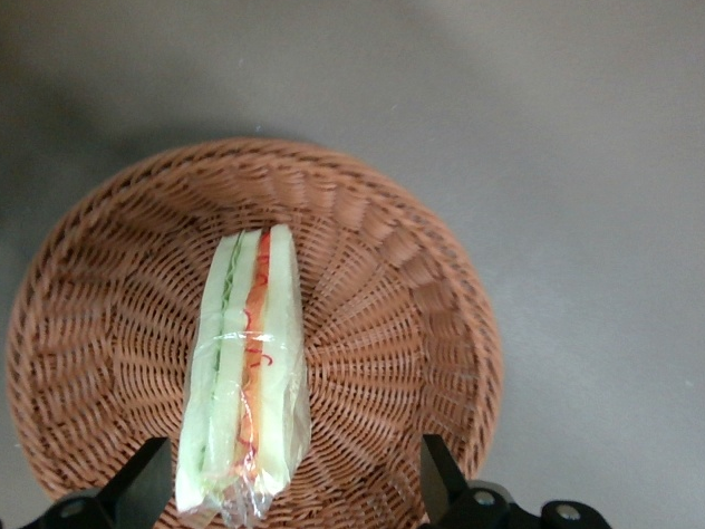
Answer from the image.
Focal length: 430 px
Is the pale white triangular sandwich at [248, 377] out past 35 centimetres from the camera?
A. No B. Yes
A.

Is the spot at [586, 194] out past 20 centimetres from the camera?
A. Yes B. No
A.

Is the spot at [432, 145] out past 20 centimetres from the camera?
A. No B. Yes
B.

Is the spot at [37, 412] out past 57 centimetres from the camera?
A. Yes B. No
B.

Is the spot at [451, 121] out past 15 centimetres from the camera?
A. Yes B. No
A.

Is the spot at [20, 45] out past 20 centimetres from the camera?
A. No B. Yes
B.

